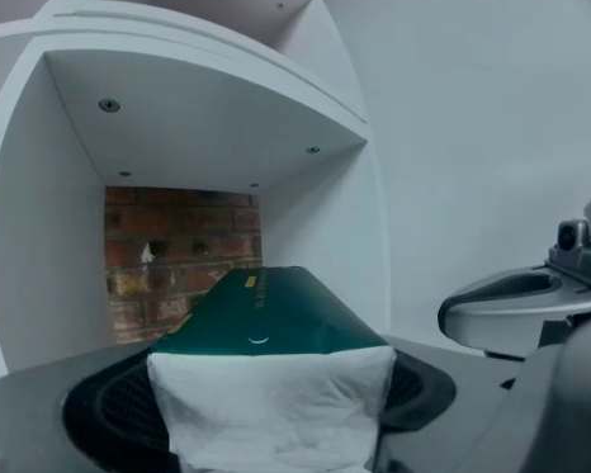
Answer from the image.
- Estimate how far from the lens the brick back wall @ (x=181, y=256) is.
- About 32.7 cm
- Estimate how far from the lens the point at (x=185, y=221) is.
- About 33.7 cm
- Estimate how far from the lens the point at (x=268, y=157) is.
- About 20.8 cm
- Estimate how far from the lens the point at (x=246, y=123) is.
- About 14.1 cm
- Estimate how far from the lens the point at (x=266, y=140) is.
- About 17.1 cm
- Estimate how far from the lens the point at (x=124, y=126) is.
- About 10.1 cm
